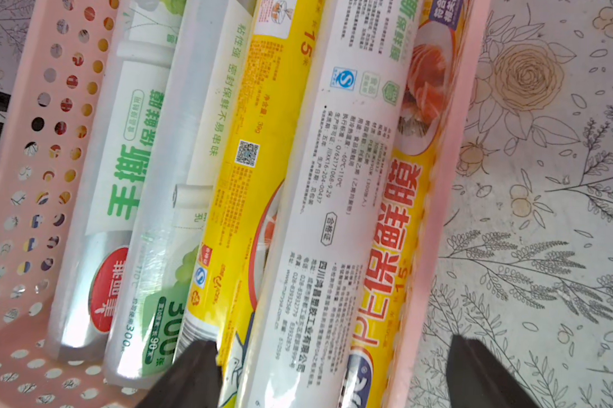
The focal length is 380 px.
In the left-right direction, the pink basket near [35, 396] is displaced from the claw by 16.8 centimetres to the left.
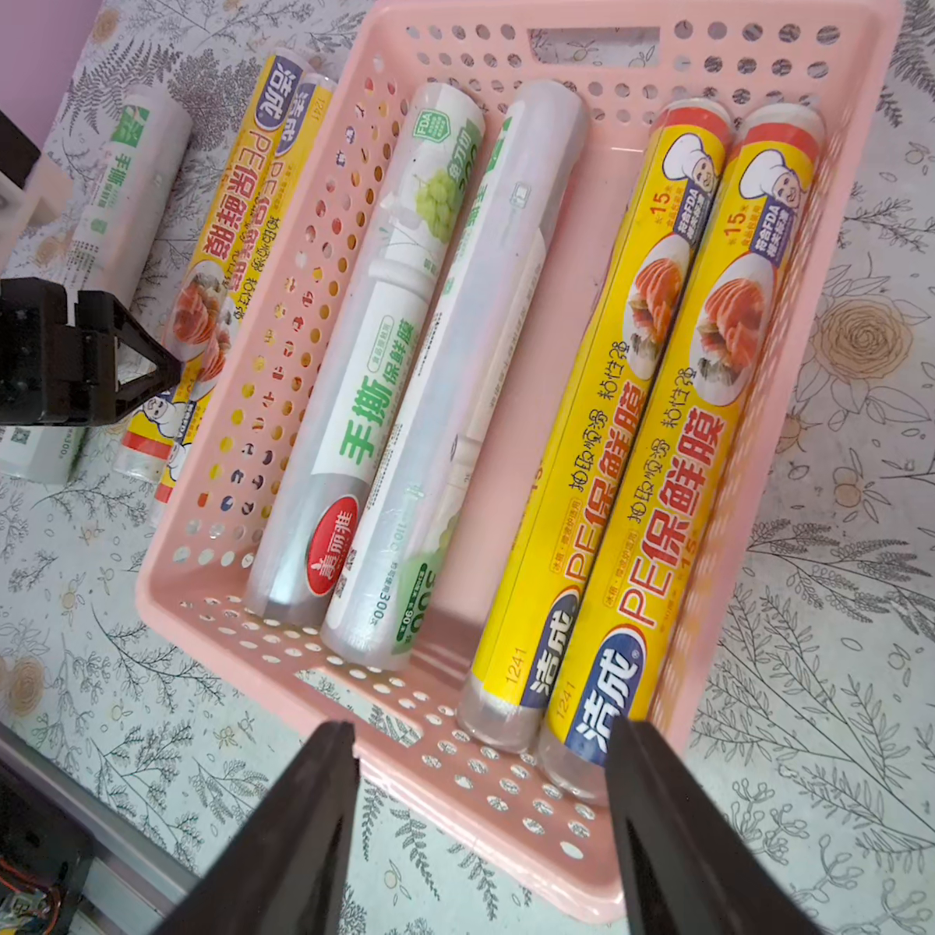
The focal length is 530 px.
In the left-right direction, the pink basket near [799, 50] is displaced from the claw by 13.9 centimetres to the right.
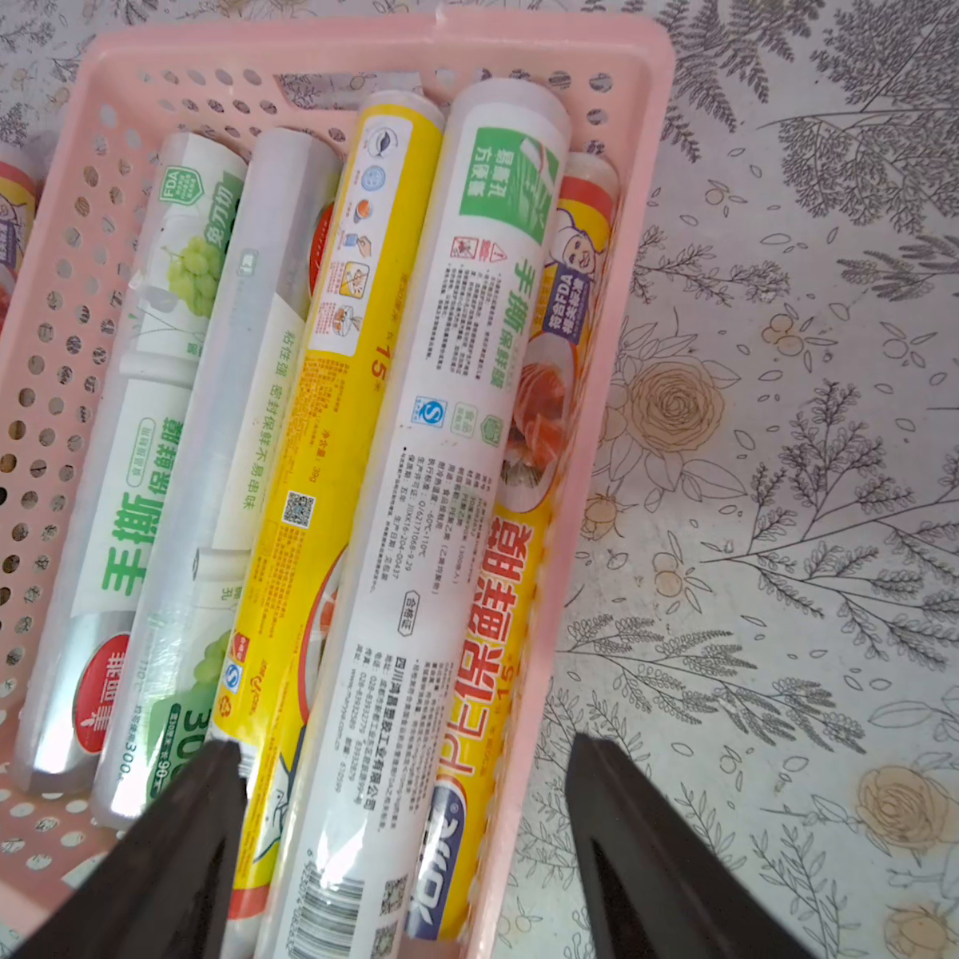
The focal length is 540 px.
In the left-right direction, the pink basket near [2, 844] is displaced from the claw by 16.4 centimetres to the left.
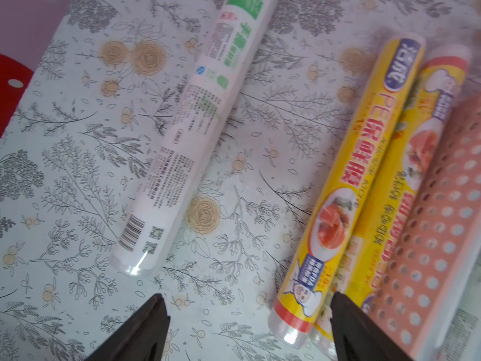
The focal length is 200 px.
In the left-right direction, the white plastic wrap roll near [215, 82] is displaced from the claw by 3.3 centimetres to the left.
